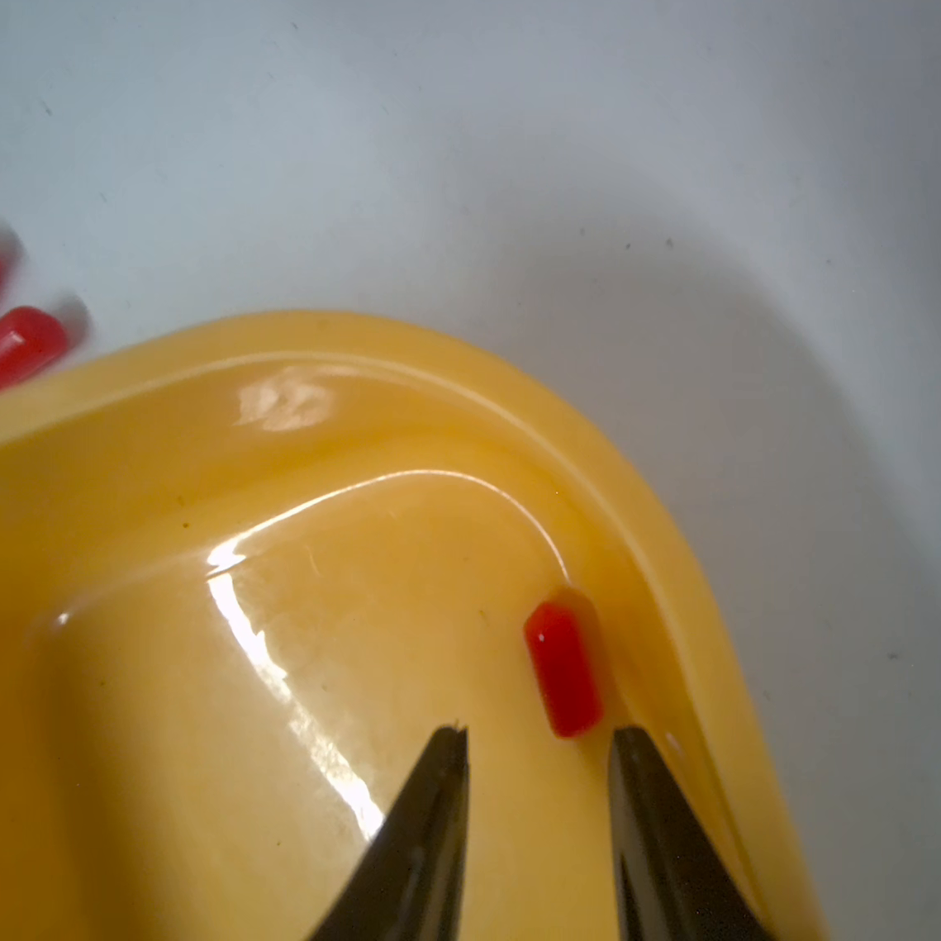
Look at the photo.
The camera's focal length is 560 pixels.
Question: Check: the yellow tray at [120, 622] lies to the left of the end effector?
Answer: yes

